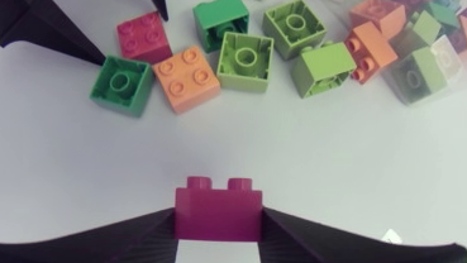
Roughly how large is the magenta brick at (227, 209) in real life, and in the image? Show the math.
Real size ≈ 3.0 cm
Edges: (174, 207), (263, 211)
Size in pixels = √((263 - 174)² + (211 - 207)²) = 89 px
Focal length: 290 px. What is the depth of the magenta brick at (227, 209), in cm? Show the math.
Depth = focal length · real size / size in pixels = 290 · 3.0 / 89 = 9.8 cm
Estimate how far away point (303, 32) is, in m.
0.180
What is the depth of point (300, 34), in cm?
18.1
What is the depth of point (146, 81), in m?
0.176
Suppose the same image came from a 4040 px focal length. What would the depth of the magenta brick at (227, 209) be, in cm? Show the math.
Depth = focal length · real size / size in pixels = 4040 · 3.0 / 89 = 136.2 cm
